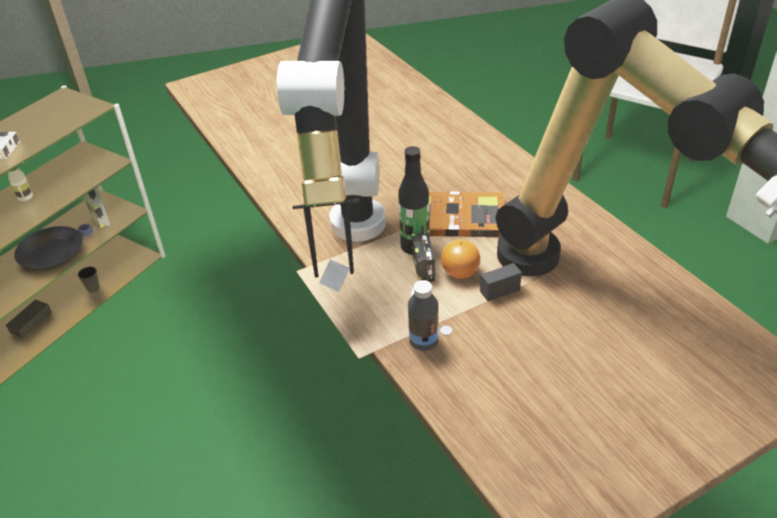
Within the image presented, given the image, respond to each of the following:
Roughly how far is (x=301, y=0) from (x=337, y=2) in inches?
126.51

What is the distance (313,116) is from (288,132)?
69.3 centimetres

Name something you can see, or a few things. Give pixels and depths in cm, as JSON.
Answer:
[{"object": "block", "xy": [334, 275], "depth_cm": 134.5}]

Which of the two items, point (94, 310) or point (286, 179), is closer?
point (286, 179)

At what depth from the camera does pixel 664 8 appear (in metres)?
3.067

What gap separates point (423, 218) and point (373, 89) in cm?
69.7

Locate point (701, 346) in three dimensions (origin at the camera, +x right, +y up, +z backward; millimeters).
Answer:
(545, -153, -1351)

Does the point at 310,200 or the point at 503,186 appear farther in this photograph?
the point at 503,186

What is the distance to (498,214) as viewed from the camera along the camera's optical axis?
1468 mm

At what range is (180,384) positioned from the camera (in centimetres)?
255.0

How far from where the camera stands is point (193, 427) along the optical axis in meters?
2.417

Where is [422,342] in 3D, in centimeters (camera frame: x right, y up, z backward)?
(5.9, -14.7, -135.8)

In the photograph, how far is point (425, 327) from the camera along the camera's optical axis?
1.332 m

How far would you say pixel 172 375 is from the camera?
2584 mm

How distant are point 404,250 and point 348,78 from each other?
361 mm

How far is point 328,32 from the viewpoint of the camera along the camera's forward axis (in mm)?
1284

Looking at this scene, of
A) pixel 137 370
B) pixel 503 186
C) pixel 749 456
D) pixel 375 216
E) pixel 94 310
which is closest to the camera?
pixel 749 456

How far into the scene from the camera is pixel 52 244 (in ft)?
9.059
